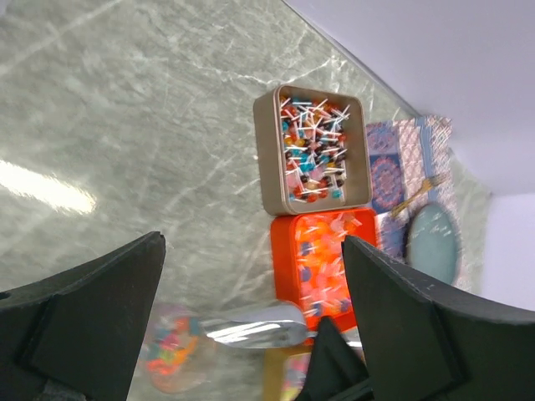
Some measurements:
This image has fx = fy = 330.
- the orange tin seen at 305,240 sideways distance from gripper: right 0.07 m
- remaining TCP advance to the orange tin seen at 305,240: 0.21 m
